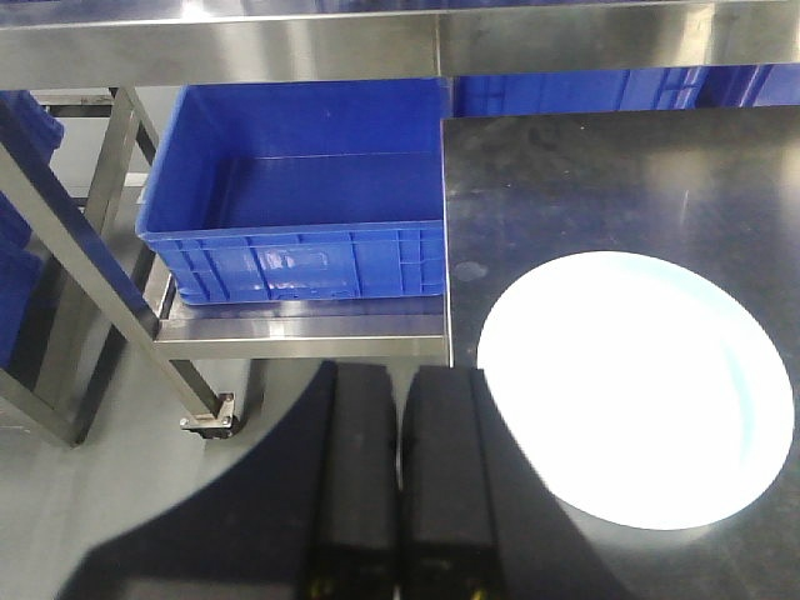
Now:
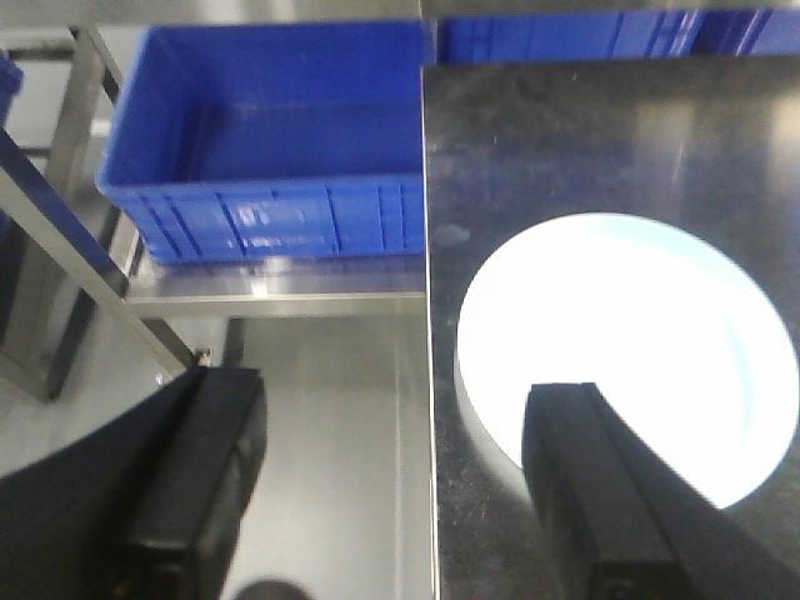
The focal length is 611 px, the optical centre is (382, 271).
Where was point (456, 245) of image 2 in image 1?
[475, 280]
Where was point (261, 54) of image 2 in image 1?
[289, 110]
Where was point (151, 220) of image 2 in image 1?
[185, 264]
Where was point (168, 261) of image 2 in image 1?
[197, 303]
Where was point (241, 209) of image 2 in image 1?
[269, 253]
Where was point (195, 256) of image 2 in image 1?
[223, 299]
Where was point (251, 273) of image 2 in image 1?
[276, 314]
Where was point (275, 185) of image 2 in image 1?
[302, 230]
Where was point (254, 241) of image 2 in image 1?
[279, 284]
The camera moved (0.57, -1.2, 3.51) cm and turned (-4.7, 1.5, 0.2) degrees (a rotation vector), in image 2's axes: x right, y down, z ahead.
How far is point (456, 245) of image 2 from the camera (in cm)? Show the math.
In image 1: (475, 280)
Lens distortion: small
With the camera's turn undone = (475, 280) rotated by (4.7, -1.5, -0.2) degrees = (459, 230)
Shift in y = 230 − 245 = -15 px
Pixels from centre = 230 − 271 = -41 px
Depth = (focal length × move down − pixels from centre × move ahead) / shift = (611 × (-1.2) − (-41) × 3.51) / (-15) = (-733.2 − (-143.91)) / (-15) = -589.29 / (-15) = 39.3 cm
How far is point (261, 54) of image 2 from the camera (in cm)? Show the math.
In image 1: (289, 110)
Lens distortion: small
With the camera's turn undone = (289, 110) rotated by (4.7, -1.5, -0.2) degrees = (269, 55)
Shift in x = 269 − 261 = 8 px, too small to triangulate
Estimated depth ≈ 104.1 cm
